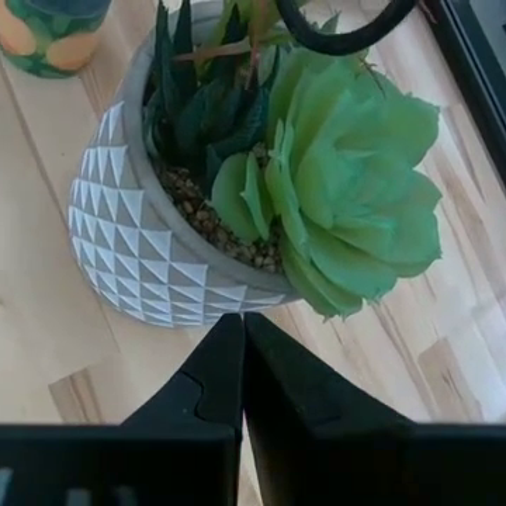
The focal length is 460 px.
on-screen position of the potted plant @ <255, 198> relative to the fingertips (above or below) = above
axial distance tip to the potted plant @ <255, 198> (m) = 0.043
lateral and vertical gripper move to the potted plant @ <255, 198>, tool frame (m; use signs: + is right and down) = [0.006, -0.023]
